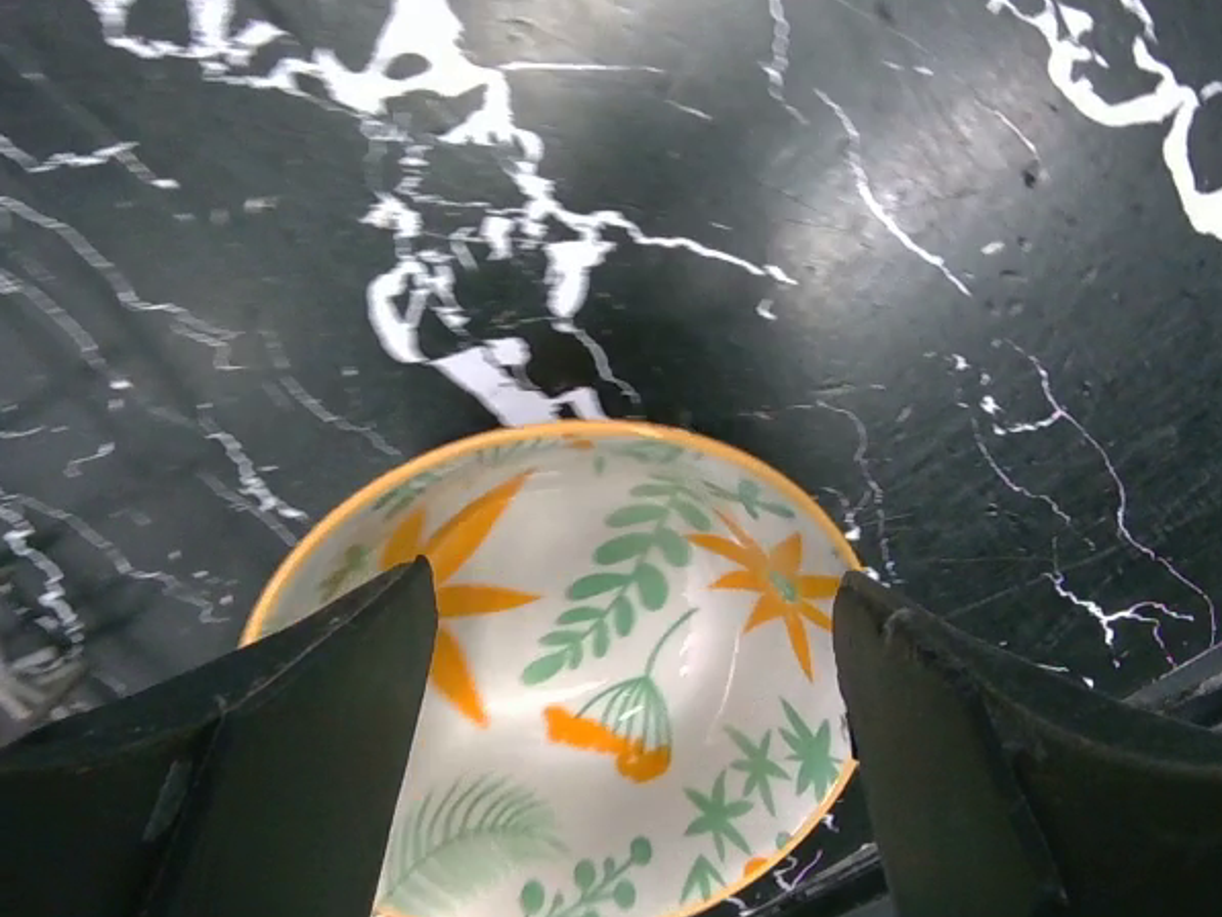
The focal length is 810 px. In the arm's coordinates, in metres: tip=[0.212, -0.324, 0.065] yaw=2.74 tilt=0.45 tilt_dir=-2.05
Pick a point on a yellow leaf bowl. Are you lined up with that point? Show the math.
Yellow leaf bowl: pixel (629, 739)
Where the gripper would land: (628, 499)
Offset right in the image ≈ -0.001 m
Offset up in the image ≈ -0.059 m
Image right, in the arm's axes = (cos(yaw), sin(yaw)) = (cos(2.74), sin(2.74)) = (-0.920, 0.391)
Image up, in the arm's axes = (-sin(yaw), cos(yaw)) = (-0.391, -0.920)
Move = offset right × image right + offset up × image up = -0.001 × (-0.920, 0.391) + (-0.059) × (-0.391, -0.920) = (0.024, 0.054) m
New position = tip + move = (0.212, -0.324) + (0.024, 0.054) = (0.236, -0.270) m
Distance to move = √(0.024² + 0.054²) = 0.059 m
Lined up (within 0.02 m)? 0.059 ≥ 0.02, so no
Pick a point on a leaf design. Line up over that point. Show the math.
Leaf design: pixel (465, 840)
Where the gripper would land: (628, 499)
Offset right in the image ≈ -0.038 m
Offset up in the image ≈ -0.070 m
Image right, in the arm's axes = (cos(yaw), sin(yaw)) = (cos(2.74), sin(2.74)) = (-0.920, 0.391)
Image up, in the arm's axes = (-sin(yaw), cos(yaw)) = (-0.391, -0.920)
Move = offset right × image right + offset up × image up = -0.038 × (-0.920, 0.391) + (-0.070) × (-0.391, -0.920) = (0.062, 0.050) m
New position = tip + move = (0.212, -0.324) + (0.062, 0.050) = (0.274, -0.274) m
Distance to move = √(0.062² + 0.050²) = 0.080 m
Already lined up (within 0.02 m)? 0.080 ≥ 0.02, so no
